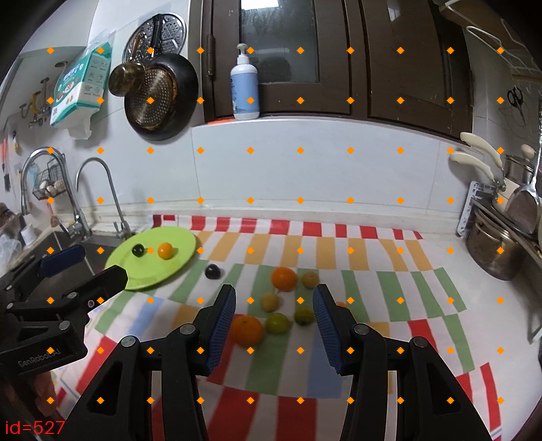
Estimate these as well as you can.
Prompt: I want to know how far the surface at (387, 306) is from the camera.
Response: 277 mm.

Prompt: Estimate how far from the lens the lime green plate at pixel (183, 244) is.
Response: 425 mm.

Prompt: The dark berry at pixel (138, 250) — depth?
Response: 389 mm.

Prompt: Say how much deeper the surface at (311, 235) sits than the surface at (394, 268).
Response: 110 mm.

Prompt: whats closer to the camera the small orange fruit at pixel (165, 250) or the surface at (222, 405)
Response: The surface at (222, 405).

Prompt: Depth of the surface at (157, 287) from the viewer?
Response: 326 mm.

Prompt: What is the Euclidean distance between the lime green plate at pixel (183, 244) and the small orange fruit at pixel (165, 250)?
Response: 52 mm.

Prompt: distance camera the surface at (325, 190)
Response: 459 mm.

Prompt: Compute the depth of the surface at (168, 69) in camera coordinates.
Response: 299 mm.

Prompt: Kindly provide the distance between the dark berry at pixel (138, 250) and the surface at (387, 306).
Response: 493 mm.

